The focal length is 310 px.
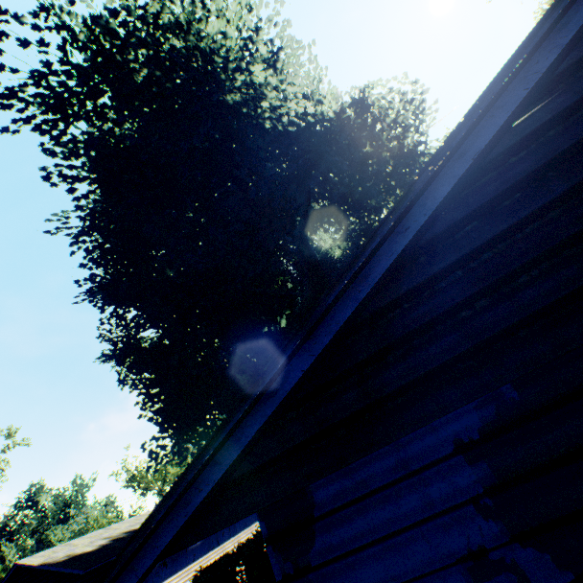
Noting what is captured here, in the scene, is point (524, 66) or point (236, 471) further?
point (236, 471)

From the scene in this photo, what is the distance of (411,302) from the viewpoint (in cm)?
238

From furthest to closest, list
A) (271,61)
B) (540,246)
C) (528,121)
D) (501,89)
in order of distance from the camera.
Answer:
(271,61), (528,121), (540,246), (501,89)

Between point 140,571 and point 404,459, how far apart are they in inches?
80.6

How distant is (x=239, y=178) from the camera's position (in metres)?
13.1

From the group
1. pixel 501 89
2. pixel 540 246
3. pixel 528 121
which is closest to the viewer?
pixel 501 89

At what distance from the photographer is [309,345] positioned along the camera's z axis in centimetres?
212

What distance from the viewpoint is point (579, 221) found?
2018 mm

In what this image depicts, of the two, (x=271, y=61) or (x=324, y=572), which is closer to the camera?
(x=324, y=572)

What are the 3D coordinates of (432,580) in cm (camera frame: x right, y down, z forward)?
(86, 176, 188)

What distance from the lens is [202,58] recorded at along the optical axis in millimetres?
8450

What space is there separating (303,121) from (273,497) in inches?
542

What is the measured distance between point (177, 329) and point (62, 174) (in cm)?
911

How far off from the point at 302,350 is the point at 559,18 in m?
2.70

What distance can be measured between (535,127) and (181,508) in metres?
3.88

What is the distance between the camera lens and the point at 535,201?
2.17 meters

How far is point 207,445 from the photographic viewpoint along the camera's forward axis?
2.18 metres

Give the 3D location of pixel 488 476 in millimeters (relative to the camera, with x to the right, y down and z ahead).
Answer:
(1217, 1137, 1890)

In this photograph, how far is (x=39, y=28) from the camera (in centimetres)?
924

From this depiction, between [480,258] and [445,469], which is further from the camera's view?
[480,258]

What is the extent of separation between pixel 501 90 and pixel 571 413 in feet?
6.70

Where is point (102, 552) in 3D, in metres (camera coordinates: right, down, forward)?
(-11.61, 16.01, 19.32)

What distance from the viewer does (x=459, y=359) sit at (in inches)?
83.8
